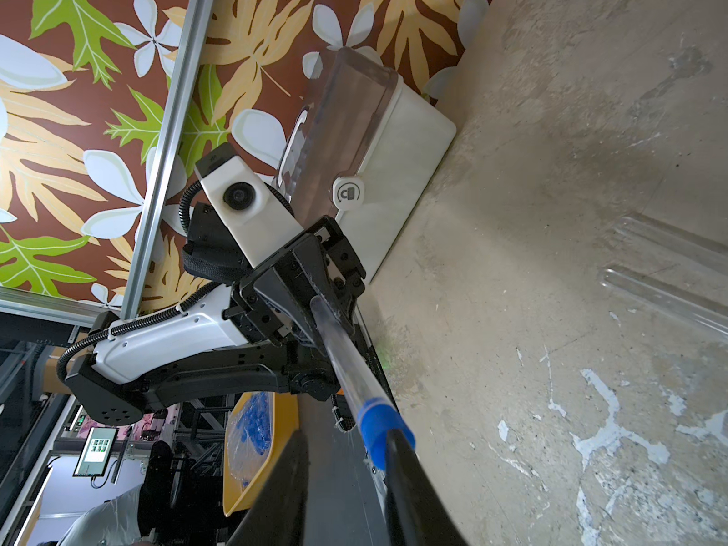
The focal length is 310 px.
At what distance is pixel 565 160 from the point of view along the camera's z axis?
1.127 feet

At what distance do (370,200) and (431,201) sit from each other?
0.102m

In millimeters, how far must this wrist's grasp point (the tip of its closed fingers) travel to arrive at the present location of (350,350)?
62

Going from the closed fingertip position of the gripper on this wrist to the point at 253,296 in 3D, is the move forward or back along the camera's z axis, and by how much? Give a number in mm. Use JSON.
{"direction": "forward", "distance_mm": 140}

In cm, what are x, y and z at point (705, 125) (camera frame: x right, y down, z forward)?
(26.5, -10.8, 25.7)

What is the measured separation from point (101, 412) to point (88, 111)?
0.433 meters

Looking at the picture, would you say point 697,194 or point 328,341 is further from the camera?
point 697,194

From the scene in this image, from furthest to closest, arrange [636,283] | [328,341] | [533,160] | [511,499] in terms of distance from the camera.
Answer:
[533,160], [511,499], [636,283], [328,341]

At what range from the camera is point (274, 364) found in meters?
0.440

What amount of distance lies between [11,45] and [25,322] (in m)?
0.542

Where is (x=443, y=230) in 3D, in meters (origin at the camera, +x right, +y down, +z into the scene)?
(0.118, -0.060, 0.475)

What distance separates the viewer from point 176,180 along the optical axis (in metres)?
0.555

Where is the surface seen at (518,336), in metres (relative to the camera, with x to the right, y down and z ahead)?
(0.162, 0.063, 0.338)

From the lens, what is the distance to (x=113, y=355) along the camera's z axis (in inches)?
13.45

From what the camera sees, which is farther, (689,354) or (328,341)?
(689,354)

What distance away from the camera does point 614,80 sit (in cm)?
32.4

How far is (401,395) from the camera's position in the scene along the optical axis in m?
0.461

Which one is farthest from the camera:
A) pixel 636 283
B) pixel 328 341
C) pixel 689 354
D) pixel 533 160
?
pixel 533 160

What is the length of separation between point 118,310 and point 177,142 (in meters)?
0.398

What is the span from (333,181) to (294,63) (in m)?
0.227

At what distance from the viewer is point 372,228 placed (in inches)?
21.09

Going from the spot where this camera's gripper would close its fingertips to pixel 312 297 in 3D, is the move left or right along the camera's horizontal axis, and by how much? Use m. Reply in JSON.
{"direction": "left", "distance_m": 0.031}

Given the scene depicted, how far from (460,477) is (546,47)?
0.497 metres

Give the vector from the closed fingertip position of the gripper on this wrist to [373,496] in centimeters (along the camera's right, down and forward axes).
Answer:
(1.8, 25.4, 35.5)

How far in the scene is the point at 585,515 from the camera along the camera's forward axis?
0.255 meters

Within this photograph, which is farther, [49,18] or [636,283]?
[49,18]

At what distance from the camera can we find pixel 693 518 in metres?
0.212
